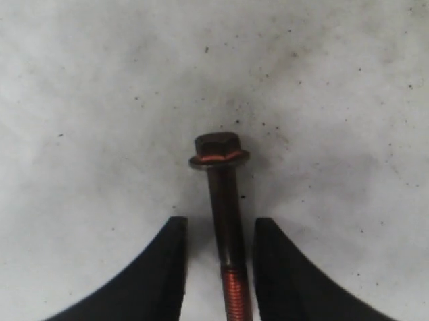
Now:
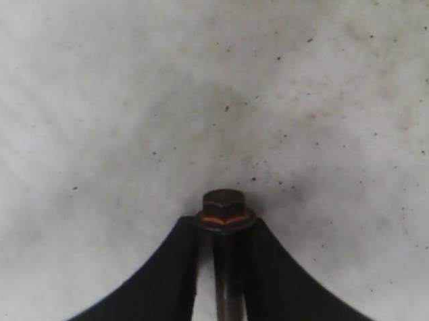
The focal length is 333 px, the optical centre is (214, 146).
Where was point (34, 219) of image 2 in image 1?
[25, 168]
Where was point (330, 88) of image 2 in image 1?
[310, 23]
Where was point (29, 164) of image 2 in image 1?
[17, 114]
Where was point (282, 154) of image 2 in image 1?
[265, 94]
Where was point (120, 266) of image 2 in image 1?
[110, 213]
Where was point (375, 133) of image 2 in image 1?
[360, 68]
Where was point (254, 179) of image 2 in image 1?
[237, 121]
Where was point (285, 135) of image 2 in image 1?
[267, 75]
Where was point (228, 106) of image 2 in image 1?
[207, 47]
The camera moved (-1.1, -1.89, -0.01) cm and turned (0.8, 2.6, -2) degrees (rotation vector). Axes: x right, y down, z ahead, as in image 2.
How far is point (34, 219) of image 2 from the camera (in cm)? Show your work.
Same point in image 1: (25, 168)
Lens distortion: small
Corrected for the turn = (25, 168) rotated by (-0.8, -2.6, 2) degrees = (4, 166)
Parallax in y = 166 - 219 = -53 px
Pixels from centre = 166 - 146 = 20 px
Depth = (focal length · move down - pixels from centre · move ahead) / parallax = (333 · (-1.89) - 20 · (-0.01)) / (-53) = (-629.37 - (-0.2)) / (-53) = -629.17 / (-53) = 11.9 cm
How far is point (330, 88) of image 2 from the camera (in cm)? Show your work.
Same point in image 1: (310, 23)
Lens distortion: small
Corrected for the turn = (310, 23) rotated by (-0.8, -2.6, 2) degrees = (297, 33)
Parallax in y = 33 - 88 = -55 px
Pixels from centre = 33 - 146 = -113 px
Depth = (focal length · move down - pixels from centre · move ahead) / parallax = (333 · (-1.89) - (-113) · (-0.01)) / (-55) = (-629.37 - 1.13) / (-55) = -630.5 / (-55) = 11.5 cm
